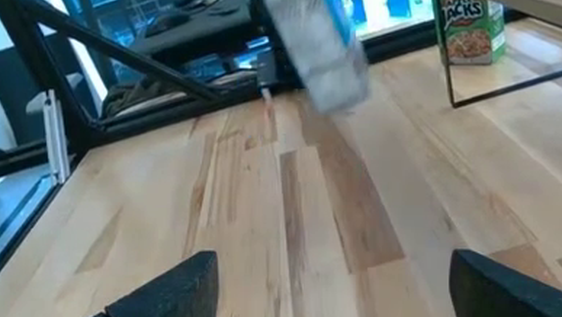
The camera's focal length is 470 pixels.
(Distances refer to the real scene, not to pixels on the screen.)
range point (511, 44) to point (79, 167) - 0.651 m
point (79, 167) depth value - 0.726 m
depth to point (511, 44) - 0.638 m
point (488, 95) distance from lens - 0.525 m
